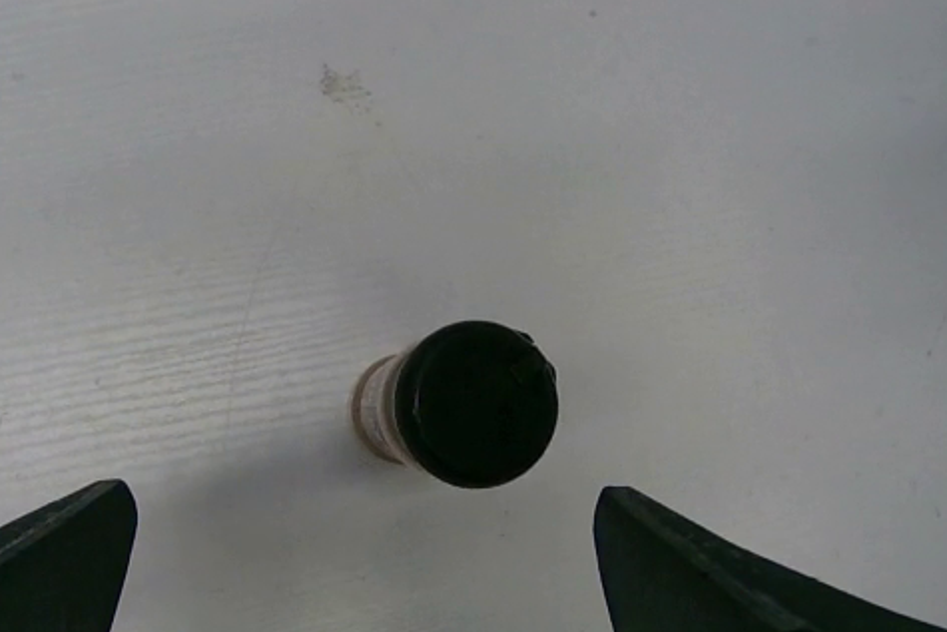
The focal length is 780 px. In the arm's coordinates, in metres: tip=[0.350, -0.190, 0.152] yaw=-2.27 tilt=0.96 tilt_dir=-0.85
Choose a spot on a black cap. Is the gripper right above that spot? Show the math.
Black cap: at (477, 407)
Going straight down, the gripper lands at: (299, 482)
Gap right in the image ≈ 0.031 m
Gap up in the image ≈ 0.021 m
Image right, in the arm's axes = (cos(yaw), sin(yaw)) = (cos(-2.27), sin(-2.27)) = (-0.644, -0.765)
Image up, in the arm's axes = (-sin(yaw), cos(yaw)) = (0.765, -0.644)
Move = gap right × image right + gap up × image up = 0.031 × (-0.644, -0.765) + 0.021 × (0.765, -0.644) = (-0.004, -0.037) m
Goal = tip + move = (0.350, -0.190) + (-0.004, -0.037) = (0.346, -0.227) m
Length of the move = √((-0.004)² + (-0.037)²) = 0.037 m
Lined up (within 0.02 m)? 0.037 ≥ 0.02, so no
